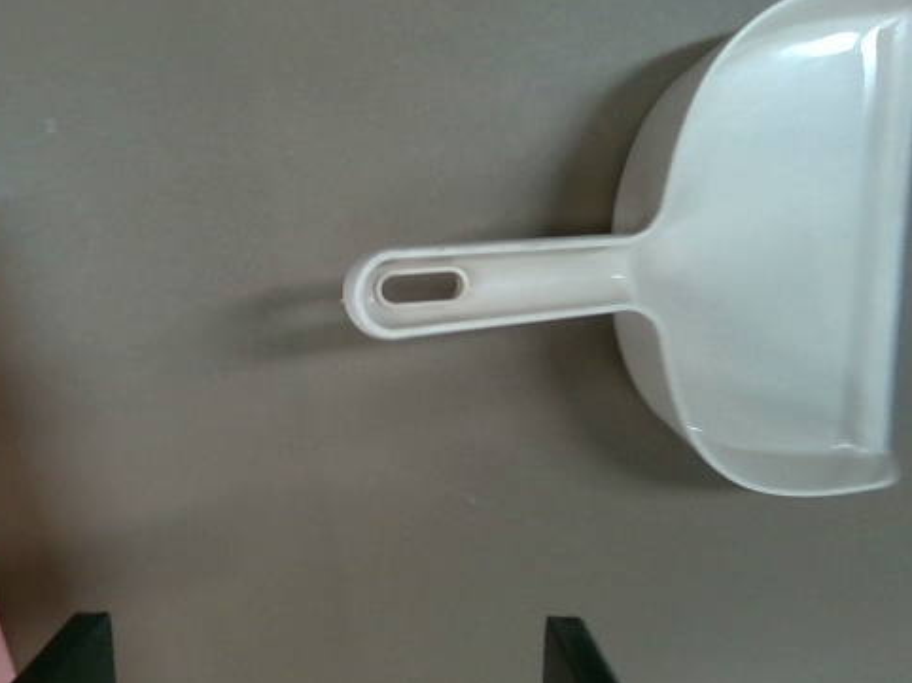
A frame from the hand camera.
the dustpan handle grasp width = 31 millimetres.
